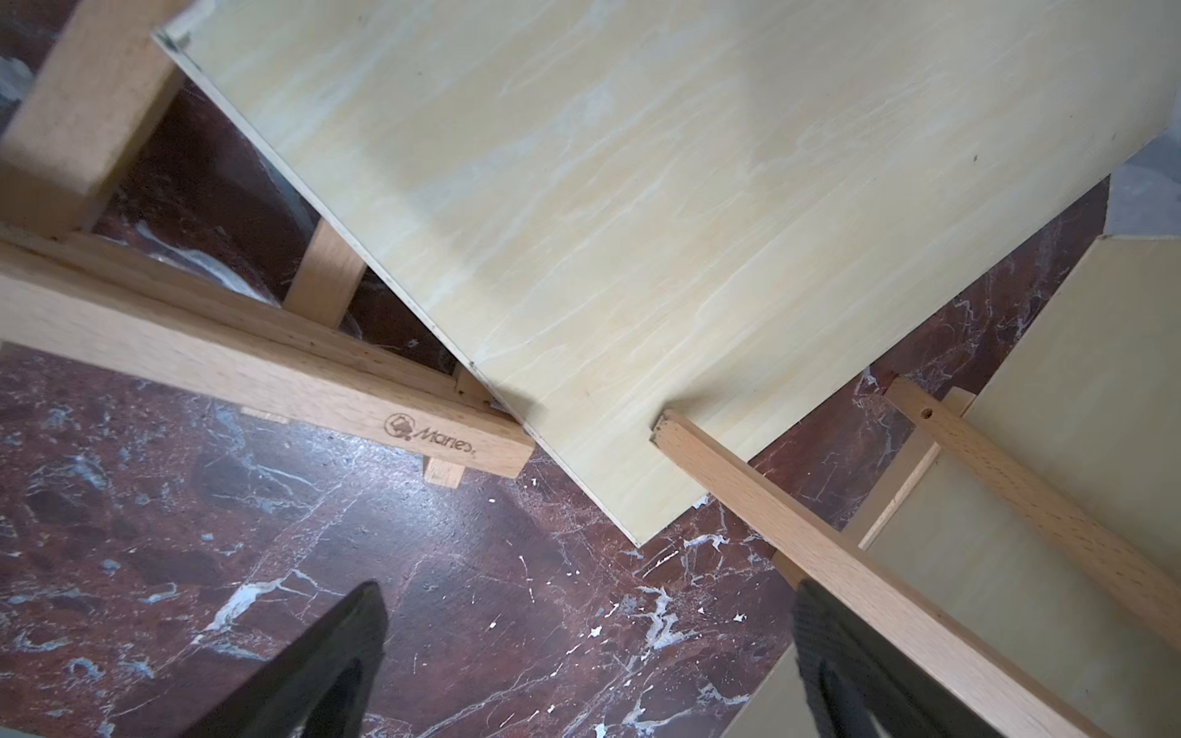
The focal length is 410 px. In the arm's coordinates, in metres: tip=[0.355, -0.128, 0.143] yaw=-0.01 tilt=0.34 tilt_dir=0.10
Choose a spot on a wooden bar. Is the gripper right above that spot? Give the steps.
Wooden bar: pixel (1006, 698)
Where the gripper would land: (508, 389)
Gap right in the image ≈ 0.151 m
Gap up in the image ≈ -0.080 m
Image right, in the arm's axes = (cos(yaw), sin(yaw)) = (cos(-0.01), sin(-0.01)) = (1.000, -0.010)
Image up, in the arm's axes = (-sin(yaw), cos(yaw)) = (0.010, 1.000)
Move = gap right × image right + gap up × image up = 0.151 × (1.000, -0.010) + (-0.080) × (0.010, 1.000) = (0.150, -0.082) m
Goal = tip + move = (0.355, -0.128) + (0.150, -0.082) = (0.505, -0.210) m
Distance to move = √(0.150² + (-0.082)²) = 0.171 m
Lined up (within 0.02 m)? 0.171 ≥ 0.02, so no
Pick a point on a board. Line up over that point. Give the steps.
Board: pixel (670, 201)
Where the gripper would land: (508, 389)
Gap right in the image ≈ 0.072 m
Gap up in the image ≈ 0.072 m
Image right, in the arm's axes = (cos(yaw), sin(yaw)) = (cos(-0.01), sin(-0.01)) = (1.000, -0.010)
Image up, in the arm's axes = (-sin(yaw), cos(yaw)) = (0.010, 1.000)
Move = gap right × image right + gap up × image up = 0.072 × (1.000, -0.010) + 0.072 × (0.010, 1.000) = (0.073, 0.071) m
Goal = tip + move = (0.355, -0.128) + (0.073, 0.071) = (0.428, -0.057) m
Distance to move = √(0.073² + 0.071²) = 0.102 m
Lined up before moving (within 0.02 m)? 0.102 ≥ 0.02, so no
